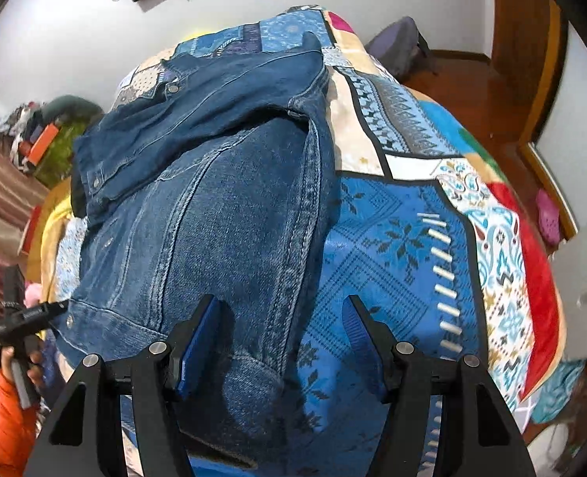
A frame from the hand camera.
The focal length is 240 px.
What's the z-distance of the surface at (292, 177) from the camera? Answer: 14.5 centimeters
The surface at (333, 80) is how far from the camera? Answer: 24.1 centimeters
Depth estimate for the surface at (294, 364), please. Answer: 10.8 centimeters
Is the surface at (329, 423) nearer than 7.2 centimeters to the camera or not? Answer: nope
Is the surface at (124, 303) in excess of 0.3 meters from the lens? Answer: nope
